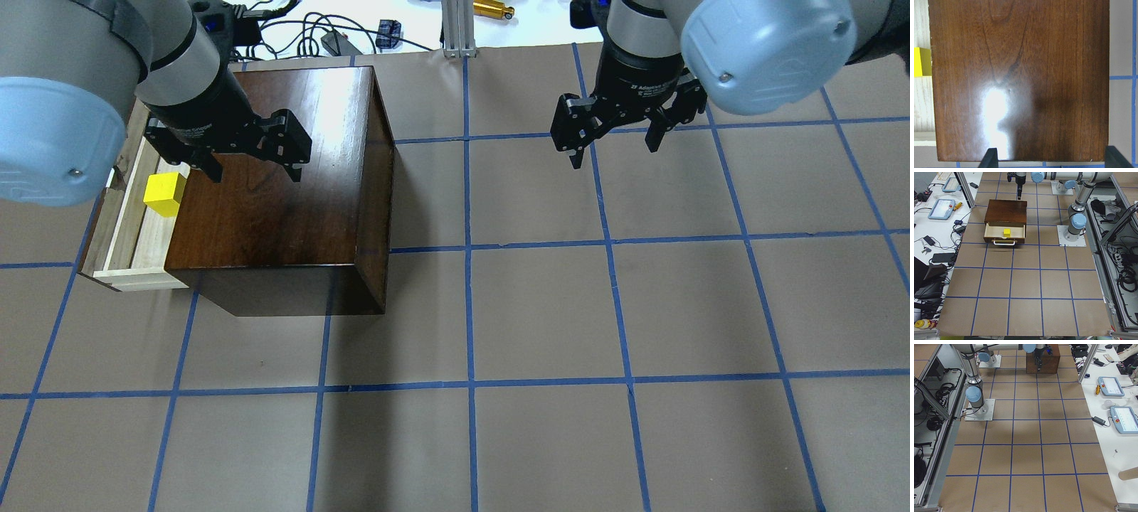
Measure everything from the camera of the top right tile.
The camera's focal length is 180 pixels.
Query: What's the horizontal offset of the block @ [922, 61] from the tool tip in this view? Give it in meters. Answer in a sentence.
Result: Lining my fingers up with the block @ [922, 61] takes a sideways move of 0.212 m left.
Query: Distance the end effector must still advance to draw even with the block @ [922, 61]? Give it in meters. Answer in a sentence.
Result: Projected onto the approach axis, the distance from the fingertips to the block @ [922, 61] comes to 0.153 m.
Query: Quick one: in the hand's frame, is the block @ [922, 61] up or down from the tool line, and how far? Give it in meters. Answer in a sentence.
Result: In the gripper frame, the vertical correction needed to align with the block @ [922, 61] is 0.086 m up.
